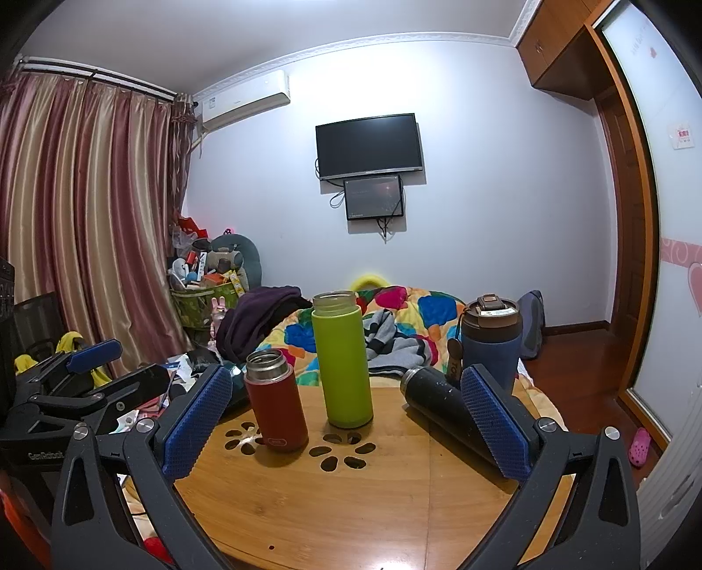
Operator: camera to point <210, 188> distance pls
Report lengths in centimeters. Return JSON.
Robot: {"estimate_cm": 214.0}
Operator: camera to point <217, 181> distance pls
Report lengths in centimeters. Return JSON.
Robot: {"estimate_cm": 211.1}
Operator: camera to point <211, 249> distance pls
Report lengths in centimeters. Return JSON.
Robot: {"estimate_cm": 210.7}
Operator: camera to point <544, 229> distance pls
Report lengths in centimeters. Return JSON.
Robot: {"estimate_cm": 162.9}
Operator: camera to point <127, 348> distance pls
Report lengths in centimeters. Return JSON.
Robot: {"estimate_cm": 140.2}
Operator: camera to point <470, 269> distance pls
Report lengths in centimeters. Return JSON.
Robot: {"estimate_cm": 184.4}
